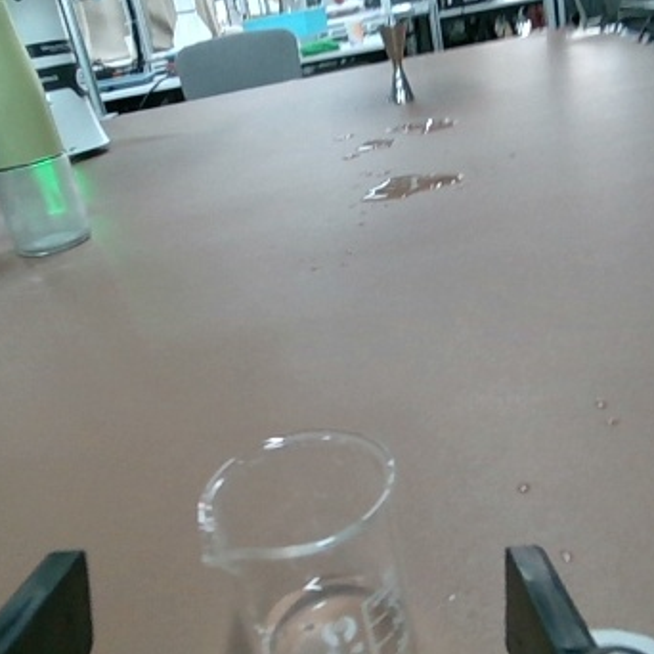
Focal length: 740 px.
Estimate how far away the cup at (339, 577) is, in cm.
18.6
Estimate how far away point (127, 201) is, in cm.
84.5
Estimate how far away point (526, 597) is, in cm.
13.0
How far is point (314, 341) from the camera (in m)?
0.404
